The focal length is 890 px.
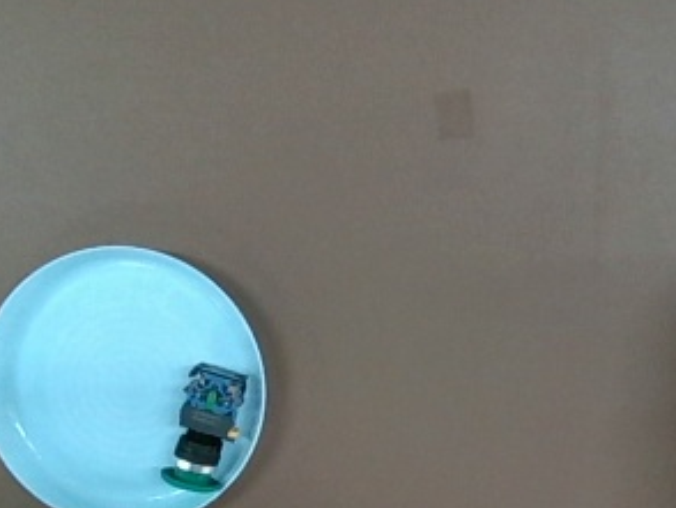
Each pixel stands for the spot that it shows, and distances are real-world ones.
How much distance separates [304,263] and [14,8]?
0.797ft

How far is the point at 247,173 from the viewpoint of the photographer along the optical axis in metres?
0.588

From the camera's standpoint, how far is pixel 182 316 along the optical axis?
0.592 m

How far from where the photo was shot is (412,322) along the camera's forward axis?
1.913 ft

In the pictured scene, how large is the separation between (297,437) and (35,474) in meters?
0.175

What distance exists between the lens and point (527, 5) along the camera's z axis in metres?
0.572

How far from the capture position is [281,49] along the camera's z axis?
584mm

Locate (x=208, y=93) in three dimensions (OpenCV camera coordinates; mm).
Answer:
(-82, -101, 588)

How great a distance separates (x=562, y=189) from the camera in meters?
0.574

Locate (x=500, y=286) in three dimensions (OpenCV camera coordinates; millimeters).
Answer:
(106, 21, 578)

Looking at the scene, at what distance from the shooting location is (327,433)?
0.589 m

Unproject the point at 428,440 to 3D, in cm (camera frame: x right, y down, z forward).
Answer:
(6.1, 12.5, 58.4)

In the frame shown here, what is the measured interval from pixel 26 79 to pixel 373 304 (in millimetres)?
264

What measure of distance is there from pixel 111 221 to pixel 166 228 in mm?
36

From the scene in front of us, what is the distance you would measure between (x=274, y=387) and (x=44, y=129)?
0.222m

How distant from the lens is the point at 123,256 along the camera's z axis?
1.933ft

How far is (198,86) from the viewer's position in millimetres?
589

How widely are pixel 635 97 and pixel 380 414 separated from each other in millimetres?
263
